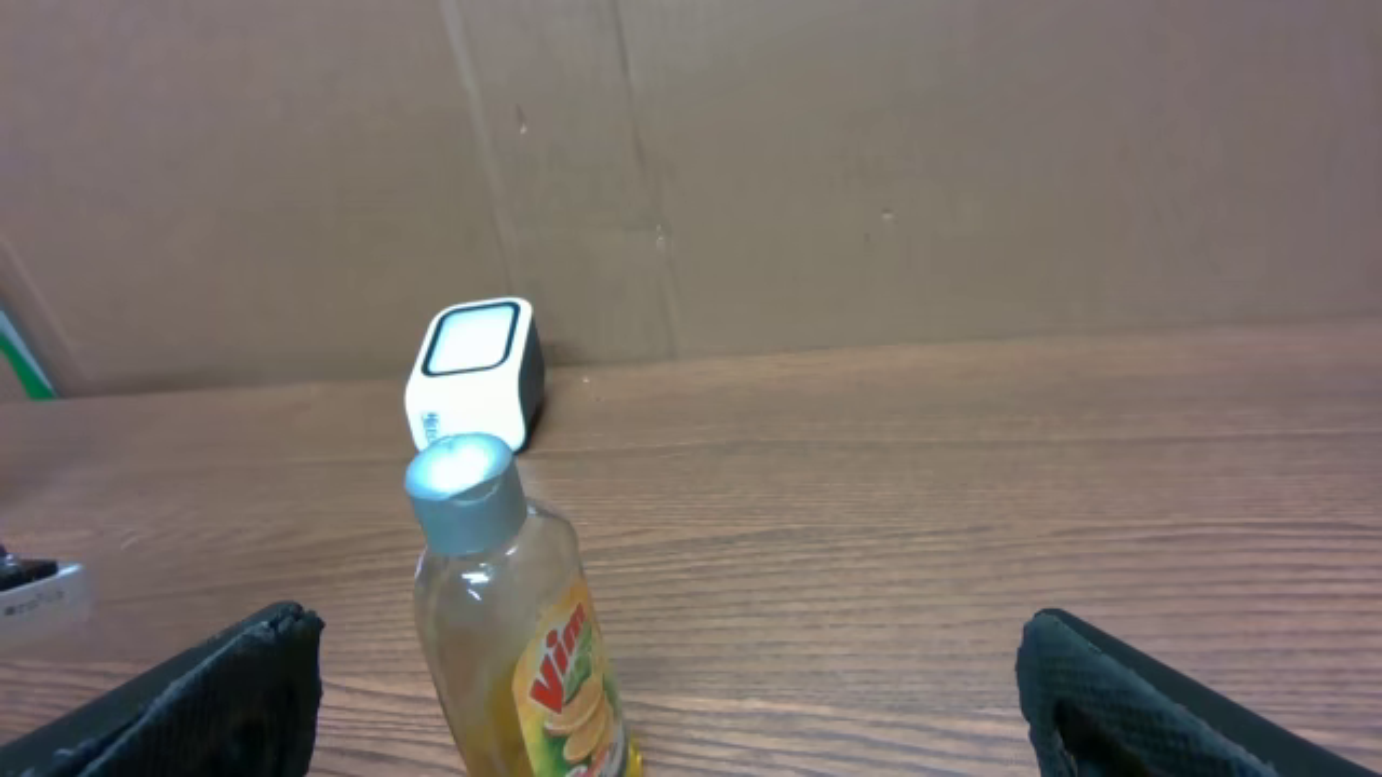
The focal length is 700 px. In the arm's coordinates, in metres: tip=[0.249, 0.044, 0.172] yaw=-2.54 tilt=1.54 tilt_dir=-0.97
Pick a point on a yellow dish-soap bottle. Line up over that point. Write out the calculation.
Yellow dish-soap bottle: pixel (502, 594)
Spot straight below the gripper: below the image
Offset right in the image ≈ -0.066 m
Offset up in the image ≈ 0.093 m
Image right, in the arm's axes = (cos(yaw), sin(yaw)) = (cos(-2.54), sin(-2.54)) = (-0.824, -0.566)
Image up, in the arm's axes = (-sin(yaw), cos(yaw)) = (0.566, -0.824)
Move = offset right * image right + offset up * image up = -0.066 * (-0.824, -0.566) + 0.093 * (0.566, -0.824) = (0.107, -0.039) m
Goal = tip + move = (0.249, 0.044) + (0.107, -0.039) = (0.356, 0.005) m
Length of the move = sqrt(0.107^2 + (-0.039)^2) = 0.114 m
Lined up before the move (within 0.02 m)? 0.114 >= 0.02, so no
